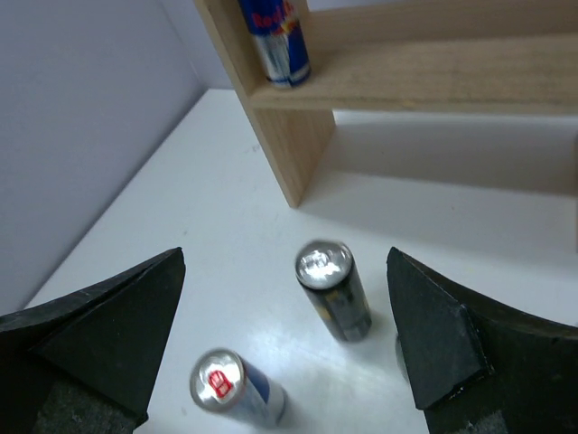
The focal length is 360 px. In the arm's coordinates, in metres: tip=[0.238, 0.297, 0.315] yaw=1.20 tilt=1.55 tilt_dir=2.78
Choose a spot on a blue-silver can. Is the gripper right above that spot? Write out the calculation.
Blue-silver can: at (272, 20)
Spot straight below the gripper: (379, 402)
Offset right in the picture ≈ -0.025 m
Offset up in the picture ≈ 0.275 m
Picture right, in the arm's axes = (cos(yaw), sin(yaw)) = (cos(1.20), sin(1.20)) = (0.362, 0.932)
Picture up, in the arm's axes = (-sin(yaw), cos(yaw)) = (-0.932, 0.362)
Move = offset right × picture right + offset up × picture up = -0.025 × (0.362, 0.932) + 0.275 × (-0.932, 0.362) = (-0.265, 0.076) m
Goal = tip + move = (0.238, 0.297) + (-0.265, 0.076) = (-0.027, 0.373) m
Length of the move = √((-0.265)² + 0.076²) = 0.276 m
Lined up (within 0.02 m)? 0.276 ≥ 0.02, so no
